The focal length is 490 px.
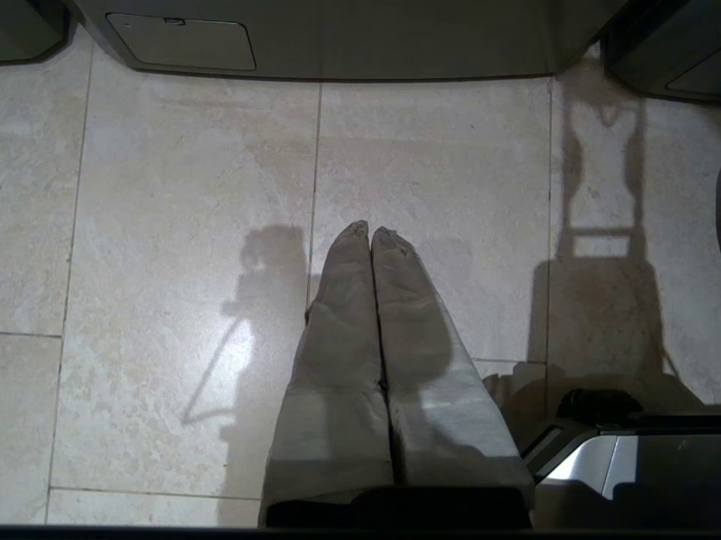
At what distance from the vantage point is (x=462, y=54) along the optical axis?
2.059 feet

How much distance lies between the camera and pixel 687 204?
0.717 meters

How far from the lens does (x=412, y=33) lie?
0.571 metres

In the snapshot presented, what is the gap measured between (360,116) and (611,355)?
478 millimetres

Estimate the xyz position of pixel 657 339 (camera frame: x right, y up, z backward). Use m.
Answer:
(0.405, -0.095, -0.697)

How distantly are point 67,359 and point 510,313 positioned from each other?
2.000 ft

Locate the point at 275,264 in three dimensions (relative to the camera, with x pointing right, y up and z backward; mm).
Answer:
(-118, 8, -671)

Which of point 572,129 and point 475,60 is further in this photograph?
point 572,129

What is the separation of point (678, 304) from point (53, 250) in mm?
865

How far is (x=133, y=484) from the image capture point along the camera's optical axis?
634mm

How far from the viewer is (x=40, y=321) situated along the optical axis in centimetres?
63.9

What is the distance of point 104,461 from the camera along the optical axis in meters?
0.634

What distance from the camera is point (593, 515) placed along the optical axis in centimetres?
44.4

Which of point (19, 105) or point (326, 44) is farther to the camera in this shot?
point (19, 105)

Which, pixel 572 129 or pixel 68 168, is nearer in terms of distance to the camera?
pixel 68 168

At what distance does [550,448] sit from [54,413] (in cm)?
61.5

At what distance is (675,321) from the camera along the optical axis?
70.0 centimetres

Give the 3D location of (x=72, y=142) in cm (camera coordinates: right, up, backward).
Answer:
(-40.4, 18.0, -66.0)

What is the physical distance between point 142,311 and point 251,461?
0.829ft

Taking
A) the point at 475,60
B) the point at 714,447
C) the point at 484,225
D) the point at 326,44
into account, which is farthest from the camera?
the point at 484,225

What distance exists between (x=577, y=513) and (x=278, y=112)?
0.590m

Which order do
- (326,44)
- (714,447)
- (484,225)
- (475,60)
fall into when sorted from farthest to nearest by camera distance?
(484,225) → (475,60) → (326,44) → (714,447)

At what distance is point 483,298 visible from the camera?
0.686 metres
